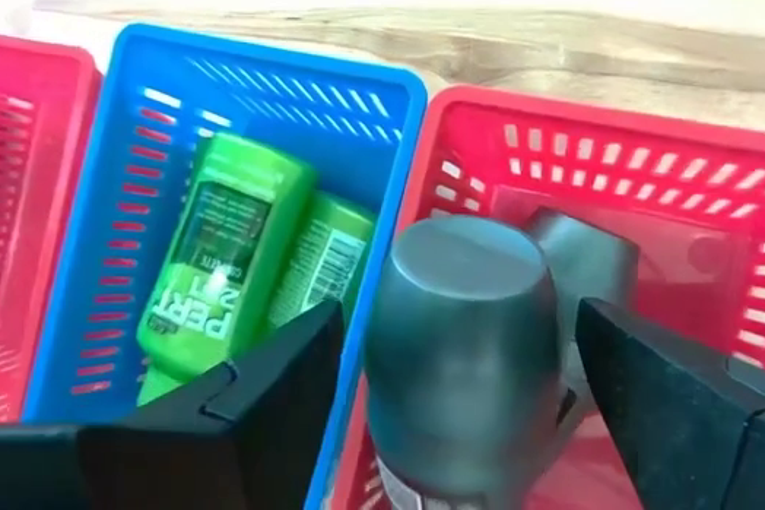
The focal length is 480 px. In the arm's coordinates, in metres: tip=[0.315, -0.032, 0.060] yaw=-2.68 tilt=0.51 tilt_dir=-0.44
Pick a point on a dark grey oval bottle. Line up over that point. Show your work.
Dark grey oval bottle: pixel (462, 355)
Where the gripper would land: (471, 325)
Offset right in the picture ≈ 0.003 m
Offset up in the picture ≈ -0.003 m
Picture right, in the arm's axes = (cos(yaw), sin(yaw)) = (cos(-2.68), sin(-2.68)) = (-0.895, -0.445)
Picture up, in the arm's axes = (-sin(yaw), cos(yaw)) = (0.445, -0.895)
Move = offset right * picture right + offset up * picture up = 0.003 * (-0.895, -0.445) + (-0.003) * (0.445, -0.895) = (-0.004, 0.001) m
Goal = tip + move = (0.315, -0.032) + (-0.004, 0.001) = (0.311, -0.031) m
Distance to move = sqrt((-0.004)^2 + 0.001^2) = 0.004 m
Lined up already (within 0.02 m)? 0.004 < 0.02, so yes
